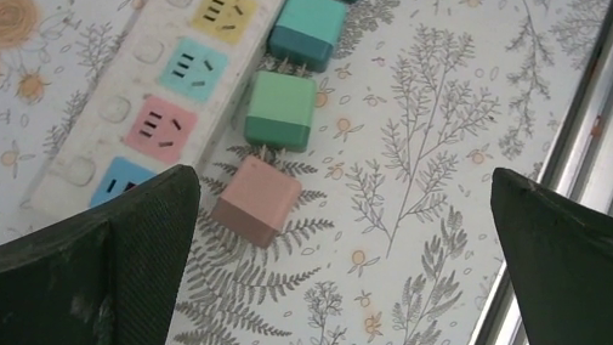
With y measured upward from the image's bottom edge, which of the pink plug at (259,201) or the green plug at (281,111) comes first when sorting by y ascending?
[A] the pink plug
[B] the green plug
[A]
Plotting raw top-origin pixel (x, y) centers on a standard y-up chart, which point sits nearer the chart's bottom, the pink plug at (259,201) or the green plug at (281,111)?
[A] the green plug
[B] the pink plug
[A]
